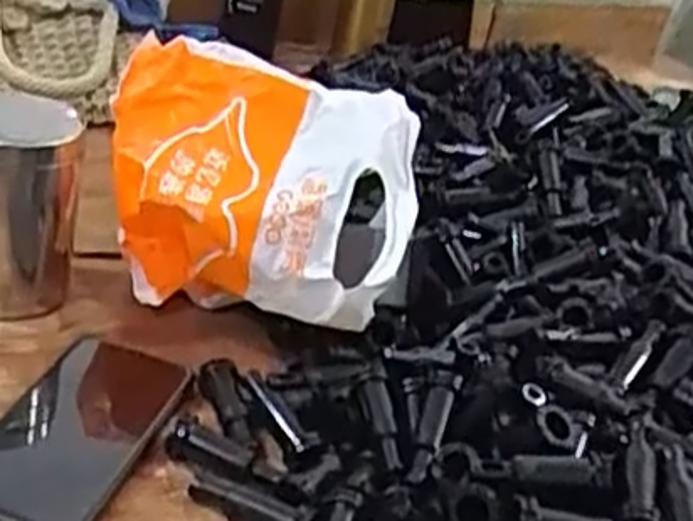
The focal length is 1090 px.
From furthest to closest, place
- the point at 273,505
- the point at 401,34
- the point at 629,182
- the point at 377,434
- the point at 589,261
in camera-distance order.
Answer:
1. the point at 401,34
2. the point at 629,182
3. the point at 589,261
4. the point at 377,434
5. the point at 273,505

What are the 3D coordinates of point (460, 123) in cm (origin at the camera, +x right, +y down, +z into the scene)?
(10.4, -12.6, 100.5)

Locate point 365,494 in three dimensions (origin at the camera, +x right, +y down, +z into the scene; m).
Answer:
(0.009, 0.115, 0.548)

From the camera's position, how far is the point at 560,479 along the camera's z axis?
53.0cm

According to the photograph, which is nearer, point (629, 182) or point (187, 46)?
point (187, 46)

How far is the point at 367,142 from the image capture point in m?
0.642

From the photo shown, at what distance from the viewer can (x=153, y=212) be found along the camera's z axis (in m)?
0.636

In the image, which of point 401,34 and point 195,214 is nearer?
point 195,214

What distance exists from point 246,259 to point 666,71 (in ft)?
3.225

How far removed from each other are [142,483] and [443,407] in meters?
0.160

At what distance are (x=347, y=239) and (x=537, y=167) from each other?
0.785 feet

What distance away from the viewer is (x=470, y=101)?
101.6 centimetres

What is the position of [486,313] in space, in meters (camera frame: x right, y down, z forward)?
(0.086, 0.032, 0.686)

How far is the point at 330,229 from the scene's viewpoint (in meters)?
0.626

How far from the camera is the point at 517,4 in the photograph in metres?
1.341

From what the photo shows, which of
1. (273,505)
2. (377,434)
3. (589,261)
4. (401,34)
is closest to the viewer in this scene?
(273,505)

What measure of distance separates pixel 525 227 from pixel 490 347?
13.7cm

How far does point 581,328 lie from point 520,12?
77.2cm

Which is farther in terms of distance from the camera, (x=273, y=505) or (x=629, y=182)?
(x=629, y=182)

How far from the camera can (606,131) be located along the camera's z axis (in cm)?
94.4

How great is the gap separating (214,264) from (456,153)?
328 millimetres

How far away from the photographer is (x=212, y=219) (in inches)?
24.80

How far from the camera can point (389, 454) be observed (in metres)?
0.571
